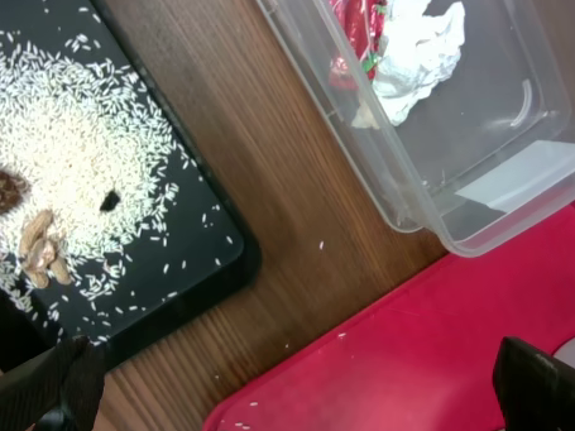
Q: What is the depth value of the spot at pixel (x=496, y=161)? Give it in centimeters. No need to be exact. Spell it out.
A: Thirty-three centimetres
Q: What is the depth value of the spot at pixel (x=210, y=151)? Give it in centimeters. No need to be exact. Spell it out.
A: Thirty-one centimetres
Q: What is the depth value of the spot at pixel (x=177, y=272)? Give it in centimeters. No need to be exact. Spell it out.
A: Thirty-two centimetres
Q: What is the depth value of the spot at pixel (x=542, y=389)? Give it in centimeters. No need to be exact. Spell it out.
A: Eight centimetres
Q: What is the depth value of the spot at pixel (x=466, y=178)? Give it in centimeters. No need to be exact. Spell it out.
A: Thirty-three centimetres
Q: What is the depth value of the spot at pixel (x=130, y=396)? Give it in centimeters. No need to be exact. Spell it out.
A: Thirty-three centimetres
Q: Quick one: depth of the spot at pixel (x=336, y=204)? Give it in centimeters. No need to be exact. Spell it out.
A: Thirty-three centimetres
